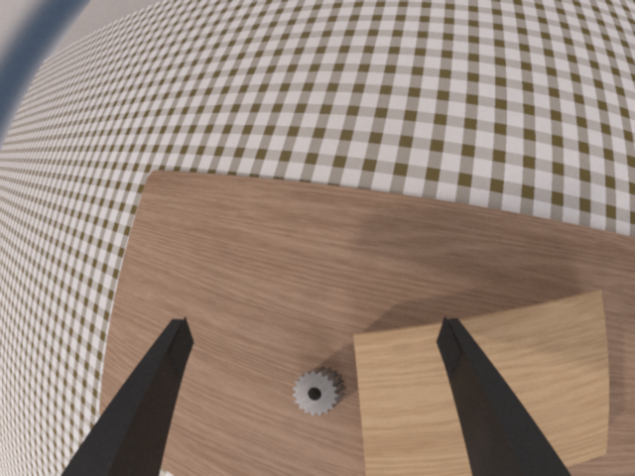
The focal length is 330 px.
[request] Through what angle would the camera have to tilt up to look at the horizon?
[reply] 67 degrees
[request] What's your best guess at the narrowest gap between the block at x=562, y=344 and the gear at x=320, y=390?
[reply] 11 mm
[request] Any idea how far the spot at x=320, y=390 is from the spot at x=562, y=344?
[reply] 113 mm
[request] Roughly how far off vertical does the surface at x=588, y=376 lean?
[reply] 90 degrees
